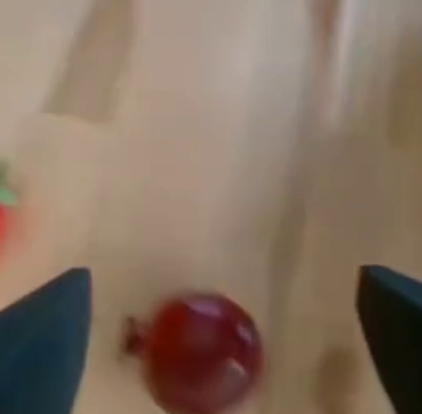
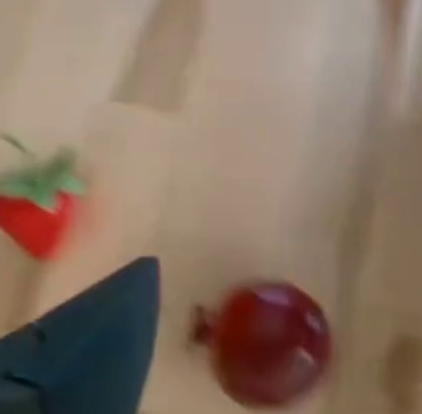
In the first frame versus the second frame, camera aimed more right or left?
Right
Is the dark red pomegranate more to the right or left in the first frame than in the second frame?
Left
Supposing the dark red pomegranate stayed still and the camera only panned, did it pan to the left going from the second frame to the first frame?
No
